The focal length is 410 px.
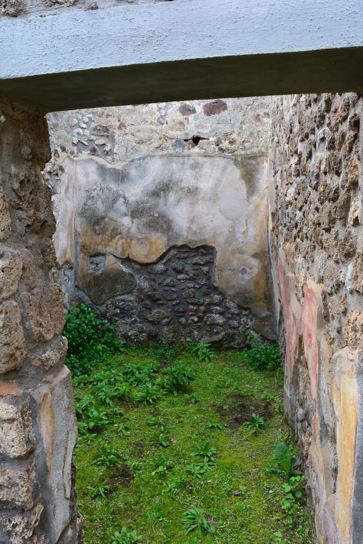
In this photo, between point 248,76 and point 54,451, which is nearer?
point 248,76

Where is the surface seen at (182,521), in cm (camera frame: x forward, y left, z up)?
(233, -1, -142)

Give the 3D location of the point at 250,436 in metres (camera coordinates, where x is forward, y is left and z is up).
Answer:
(3.15, -0.53, -1.27)

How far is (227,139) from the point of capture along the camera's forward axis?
464 cm

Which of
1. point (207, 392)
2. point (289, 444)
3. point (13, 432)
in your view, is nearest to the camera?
point (13, 432)

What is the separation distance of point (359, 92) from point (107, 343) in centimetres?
413

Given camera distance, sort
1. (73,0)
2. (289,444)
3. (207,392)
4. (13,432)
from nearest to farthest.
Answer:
(73,0)
(13,432)
(289,444)
(207,392)

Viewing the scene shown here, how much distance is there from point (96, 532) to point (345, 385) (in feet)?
5.52

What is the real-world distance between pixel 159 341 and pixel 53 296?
3521mm

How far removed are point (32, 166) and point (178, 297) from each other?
3577mm

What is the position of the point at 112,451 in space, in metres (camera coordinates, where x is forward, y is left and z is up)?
(2.94, 0.49, -1.28)

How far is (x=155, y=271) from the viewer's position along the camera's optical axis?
16.2 ft

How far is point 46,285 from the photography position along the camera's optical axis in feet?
5.06

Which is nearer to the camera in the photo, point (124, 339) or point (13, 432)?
point (13, 432)

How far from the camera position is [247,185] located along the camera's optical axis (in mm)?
4648

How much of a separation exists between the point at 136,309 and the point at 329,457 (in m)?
3.46

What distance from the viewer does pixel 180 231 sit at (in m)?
4.82

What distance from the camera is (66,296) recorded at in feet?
15.9

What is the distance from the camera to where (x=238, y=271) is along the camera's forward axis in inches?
188

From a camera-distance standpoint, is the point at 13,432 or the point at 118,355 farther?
the point at 118,355

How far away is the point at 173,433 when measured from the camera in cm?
324

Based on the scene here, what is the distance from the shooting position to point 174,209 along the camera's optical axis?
15.8 ft

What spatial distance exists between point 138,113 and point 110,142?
47 centimetres
